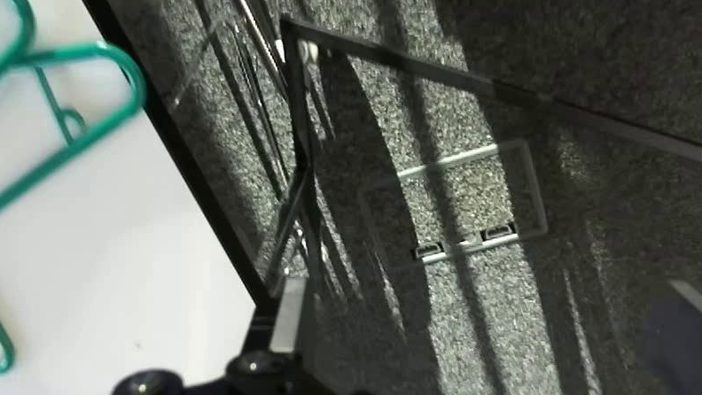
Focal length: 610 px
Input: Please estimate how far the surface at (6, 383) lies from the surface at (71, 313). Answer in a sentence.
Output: Taking depth into account, the surface at (6, 383) and the surface at (71, 313) are 10.6 cm apart.
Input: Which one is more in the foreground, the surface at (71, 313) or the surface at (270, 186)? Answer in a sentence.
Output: In the depth comparison of the surface at (71, 313) and the surface at (270, 186), the closer one is the surface at (71, 313).
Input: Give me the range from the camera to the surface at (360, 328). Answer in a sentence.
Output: From the viewpoint of this photo, the surface at (360, 328) is 140.2 cm away.
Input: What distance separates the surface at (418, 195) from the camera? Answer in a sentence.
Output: The distance between the lens and the surface at (418, 195) is 125.1 cm.
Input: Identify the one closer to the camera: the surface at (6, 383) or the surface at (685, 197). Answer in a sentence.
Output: Between the surface at (6, 383) and the surface at (685, 197), the lens is nearest to the surface at (6, 383).
